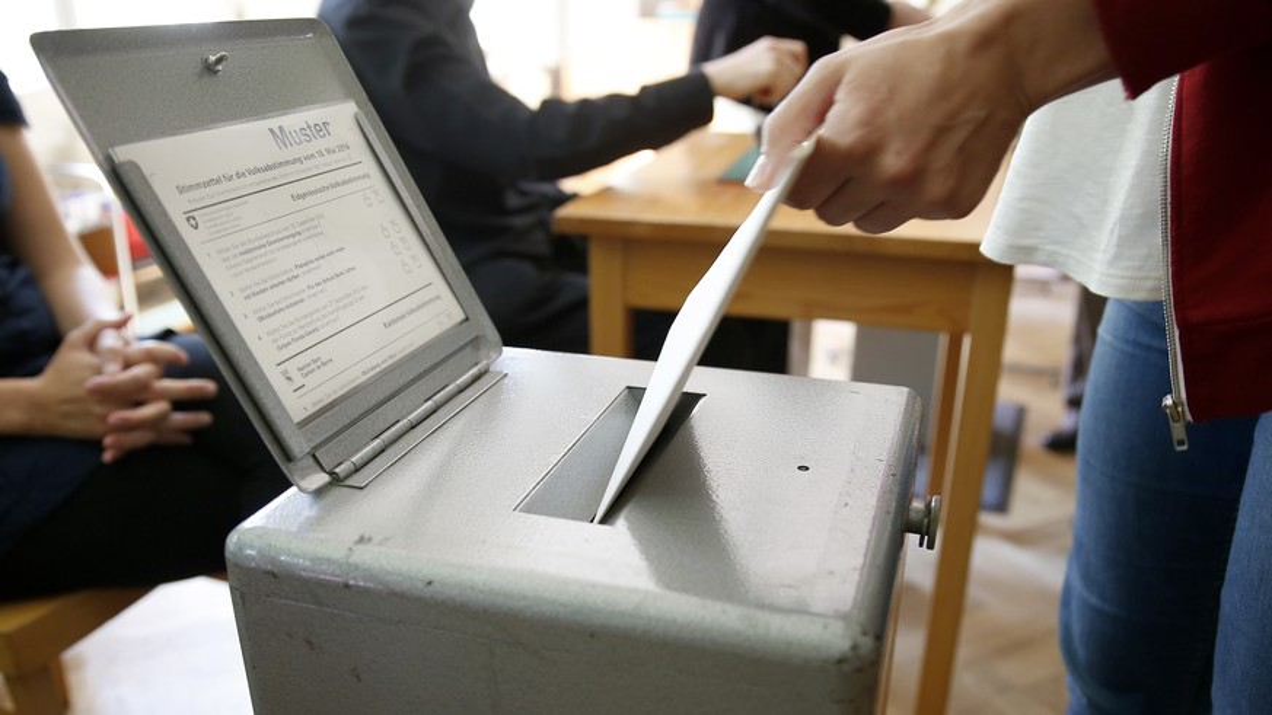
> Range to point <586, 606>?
50.6 cm
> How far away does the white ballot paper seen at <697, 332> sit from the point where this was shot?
54.4 cm
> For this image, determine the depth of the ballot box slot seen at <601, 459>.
62.4 cm
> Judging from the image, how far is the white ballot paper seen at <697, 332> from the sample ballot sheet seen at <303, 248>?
18.7 cm
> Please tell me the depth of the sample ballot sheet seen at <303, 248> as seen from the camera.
61.7 cm
